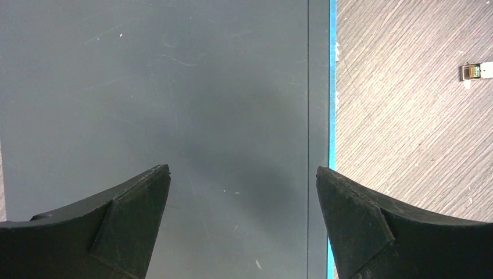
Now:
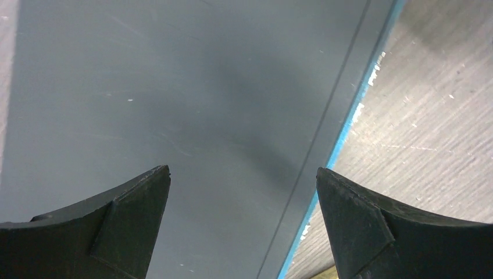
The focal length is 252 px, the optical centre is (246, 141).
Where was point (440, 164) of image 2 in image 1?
hidden
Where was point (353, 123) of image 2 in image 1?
hidden
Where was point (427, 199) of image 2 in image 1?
hidden
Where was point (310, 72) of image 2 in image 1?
[291, 155]
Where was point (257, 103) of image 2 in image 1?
[243, 183]
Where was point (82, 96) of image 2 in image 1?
[70, 178]
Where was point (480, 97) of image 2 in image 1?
[440, 165]
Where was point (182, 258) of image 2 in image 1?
out of view
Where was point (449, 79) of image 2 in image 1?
[412, 149]
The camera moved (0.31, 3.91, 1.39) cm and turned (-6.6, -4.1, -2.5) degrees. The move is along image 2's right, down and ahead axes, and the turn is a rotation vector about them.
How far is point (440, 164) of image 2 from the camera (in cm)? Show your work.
In image 1: hidden, so can't triangulate
Estimated depth ~ 21.2 cm
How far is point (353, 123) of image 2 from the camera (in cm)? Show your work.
In image 1: hidden, so can't triangulate
Estimated depth ~ 21.9 cm
